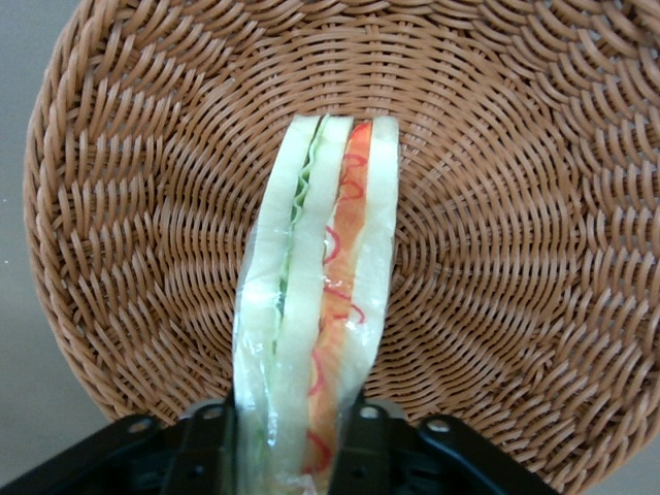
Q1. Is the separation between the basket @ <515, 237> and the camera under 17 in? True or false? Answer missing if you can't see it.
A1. true

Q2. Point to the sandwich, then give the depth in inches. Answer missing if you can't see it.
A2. <319, 300>, 5.3 in

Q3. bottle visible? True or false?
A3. false

